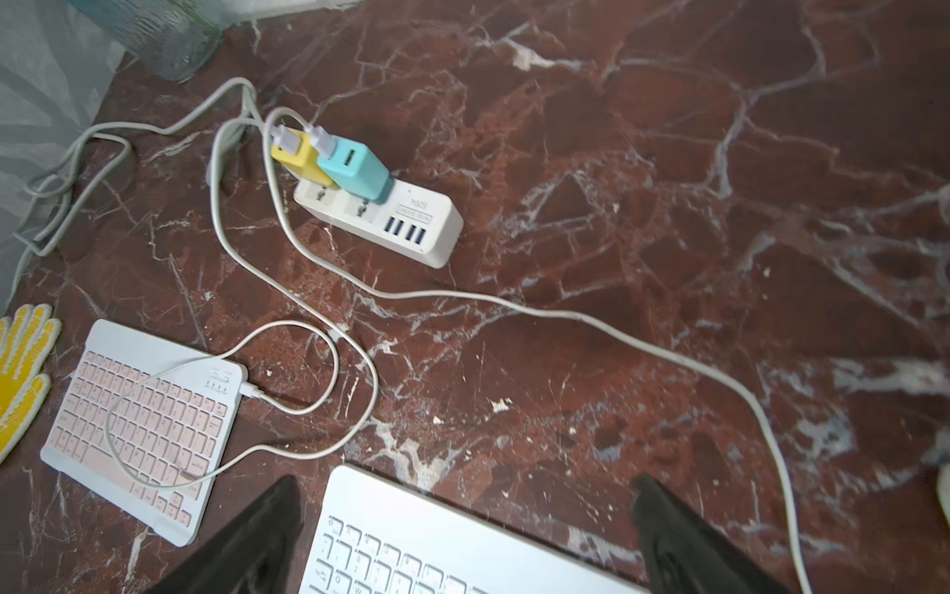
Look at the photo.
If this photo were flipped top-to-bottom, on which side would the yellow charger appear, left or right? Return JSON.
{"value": "left"}
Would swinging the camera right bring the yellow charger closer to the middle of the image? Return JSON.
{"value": "no"}
